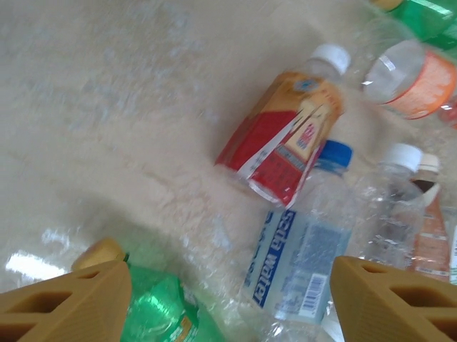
(1) How far must I translate sideways so my jaws align with the cap seen at (x=335, y=55)? Measure in cm. Number only. Use signs: + is right.
Solution: 8.2
(2) Which vertical adjustment, up or down in the camera picture, aims the jaws straight at the cap seen at (x=335, y=55)?
Solution: up
(3) What is the fingertip distance to the green bottle seen at (x=430, y=18)? Measure in cm. Number only.
Solution: 28.3
(4) Given the gripper's current pointing direction, how far ahead of the fingertips is the cap seen at (x=335, y=55)? Measure in cm. Number only.
Solution: 15.9
